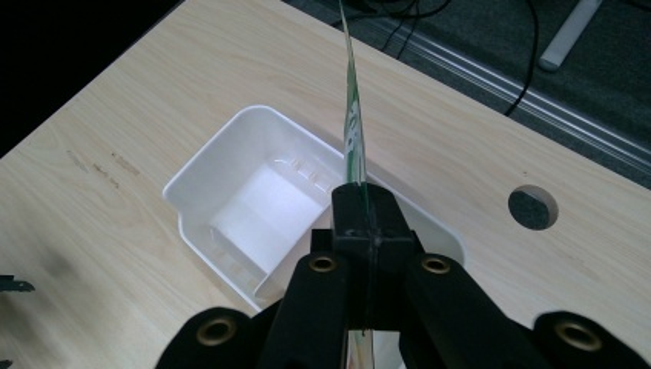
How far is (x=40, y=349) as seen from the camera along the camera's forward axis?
13.15 inches

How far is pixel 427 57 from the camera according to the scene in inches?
47.28

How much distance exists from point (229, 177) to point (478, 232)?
0.262 m

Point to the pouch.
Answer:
(350, 126)

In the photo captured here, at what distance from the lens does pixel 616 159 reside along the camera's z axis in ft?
3.324

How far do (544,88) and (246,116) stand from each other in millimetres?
1180

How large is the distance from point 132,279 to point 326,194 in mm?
224

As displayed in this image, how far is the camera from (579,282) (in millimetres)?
317

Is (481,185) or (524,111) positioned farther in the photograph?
(524,111)

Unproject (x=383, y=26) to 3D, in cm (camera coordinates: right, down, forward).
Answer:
(22.1, -60.0, 127.0)

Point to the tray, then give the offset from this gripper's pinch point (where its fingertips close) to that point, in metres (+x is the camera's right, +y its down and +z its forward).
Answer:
[223, 163], offset (-0.108, -0.026, 0.213)

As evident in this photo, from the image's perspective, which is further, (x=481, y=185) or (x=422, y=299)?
(x=481, y=185)

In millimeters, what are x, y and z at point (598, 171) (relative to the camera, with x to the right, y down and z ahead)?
(293, -14, 355)

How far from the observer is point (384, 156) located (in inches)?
14.99

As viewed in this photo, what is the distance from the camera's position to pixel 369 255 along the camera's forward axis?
0.079 meters

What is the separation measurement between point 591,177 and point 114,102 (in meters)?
0.578

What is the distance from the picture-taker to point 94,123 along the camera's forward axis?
0.428 metres

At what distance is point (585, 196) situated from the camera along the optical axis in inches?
13.61

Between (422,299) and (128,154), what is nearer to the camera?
(422,299)
